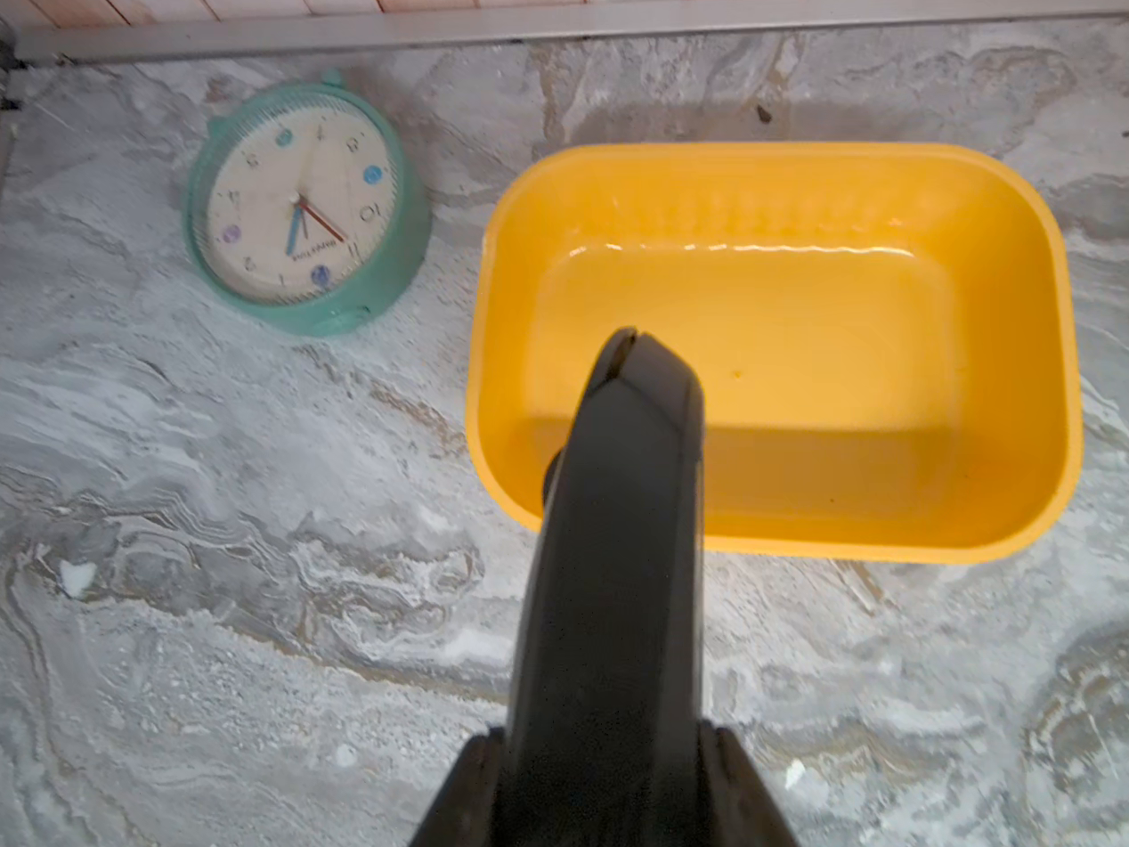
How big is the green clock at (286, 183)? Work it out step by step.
True size ≈ 13.0 cm
Edges: (246, 103), (358, 324)
Apparent size = √((358 − 246)² + (324 − 103)²) = 248 px
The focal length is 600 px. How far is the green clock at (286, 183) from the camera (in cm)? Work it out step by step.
Distance = focal length × true size ÷ apparent size = 600 × 13.0 ÷ 248 = 31.5 cm
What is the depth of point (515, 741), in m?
0.071
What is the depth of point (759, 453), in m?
0.296
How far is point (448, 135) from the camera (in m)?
0.350
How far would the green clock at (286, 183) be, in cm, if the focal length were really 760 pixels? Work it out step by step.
Distance = focal length × true size ÷ apparent size = 760 × 13.0 ÷ 248 = 39.8 cm
